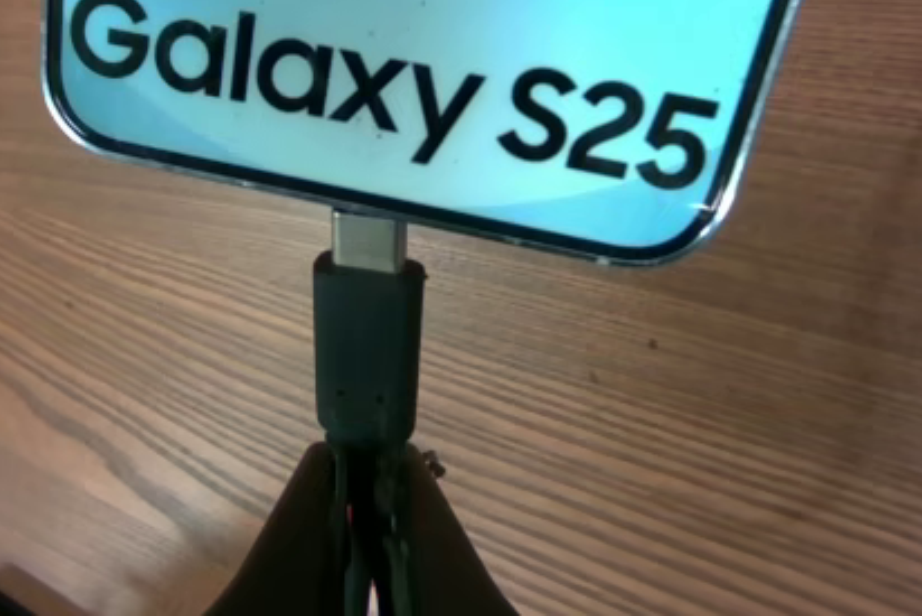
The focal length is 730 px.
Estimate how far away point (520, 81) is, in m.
0.068
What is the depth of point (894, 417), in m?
0.257
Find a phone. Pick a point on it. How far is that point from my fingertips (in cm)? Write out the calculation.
Where the fingertips would meet: at (362, 477), depth ≈ 9.5 cm
Phone: at (419, 14), depth ≈ 6.7 cm
Ahead = object depth - fingertip depth = 6.7 - 9.5 = -2.8 cm
Right of the fingertips ≈ 0.5 cm
Down from the fingertips ≈ -5.3 cm
Distance = √(ahead² + right² + down²) = √((-2.8)² + 0.5² + (-5.3)²) = 6.0 cm
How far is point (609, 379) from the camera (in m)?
0.303
